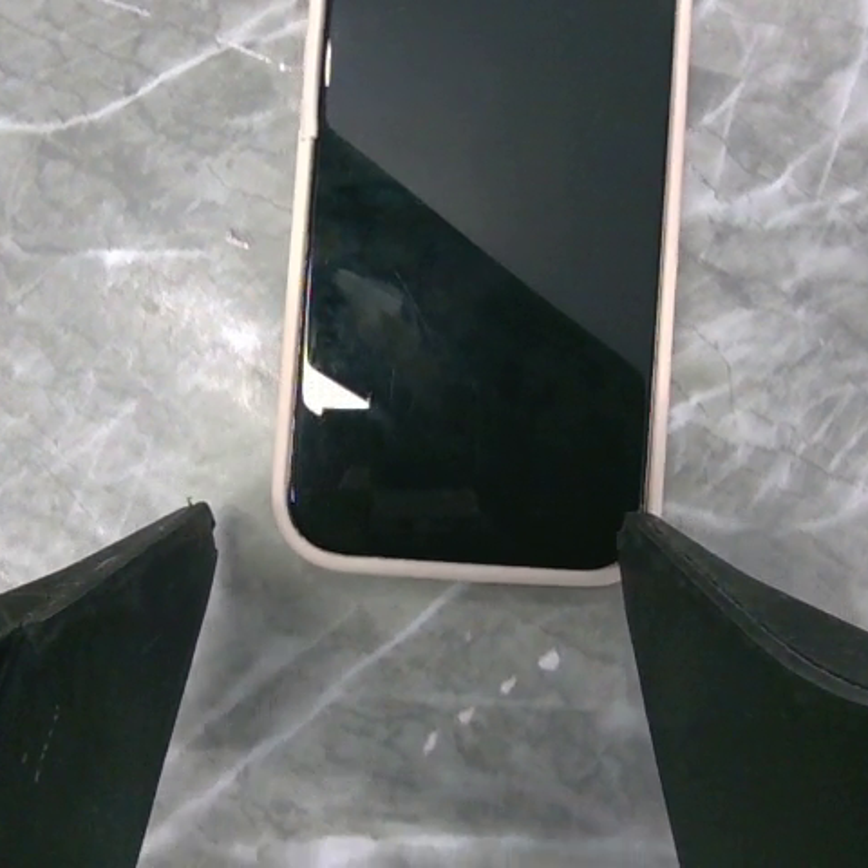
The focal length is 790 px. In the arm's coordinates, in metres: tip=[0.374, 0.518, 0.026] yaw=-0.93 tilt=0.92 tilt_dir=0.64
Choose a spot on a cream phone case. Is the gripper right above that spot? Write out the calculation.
Cream phone case: pixel (494, 574)
Going straight down, the gripper lands at: (414, 525)
Gap right in the picture ≈ 0.016 m
Gap up in the picture ≈ -0.010 m
Picture right, in the arm's axes = (cos(yaw), sin(yaw)) = (cos(-0.93), sin(-0.93)) = (0.598, -0.802)
Picture up, in the arm's axes = (-sin(yaw), cos(yaw)) = (0.802, 0.598)
Move = gap right × picture right + gap up × picture up = 0.016 × (0.598, -0.802) + (-0.010) × (0.802, 0.598) = (0.002, -0.019) m
Target = tip + move = (0.374, 0.518) + (0.002, -0.019) = (0.376, 0.499) m
Distance to move = √(0.002² + (-0.019)²) = 0.019 m
Lined up (within 0.02 m)? 0.019 < 0.02, so yes
